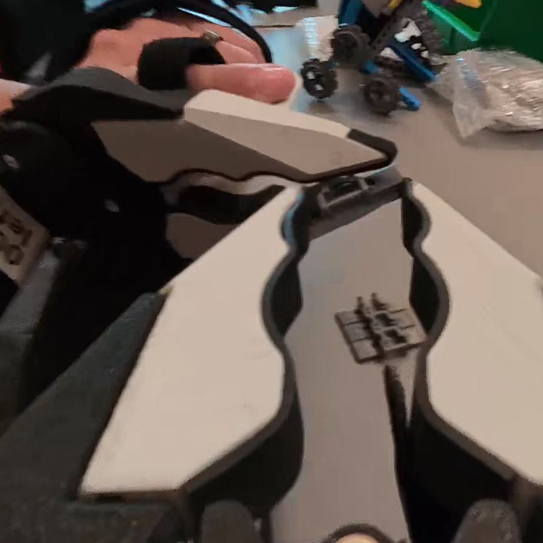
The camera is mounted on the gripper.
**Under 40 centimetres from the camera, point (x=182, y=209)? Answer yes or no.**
Yes

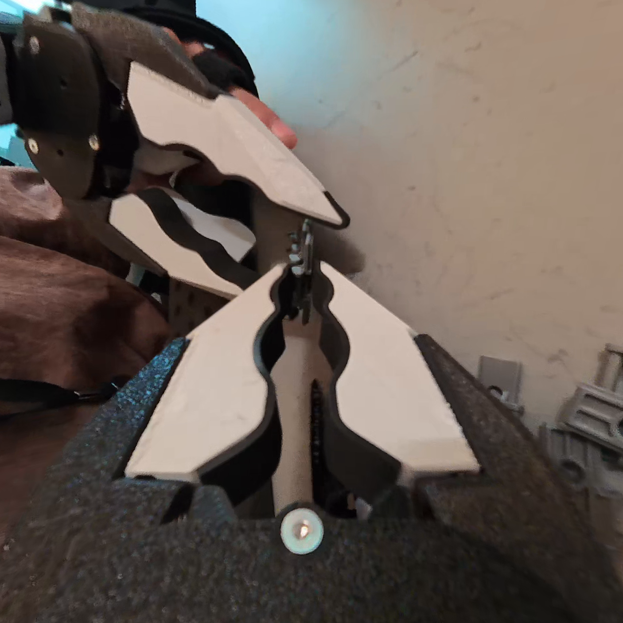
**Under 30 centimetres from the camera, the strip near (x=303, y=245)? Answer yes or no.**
Yes

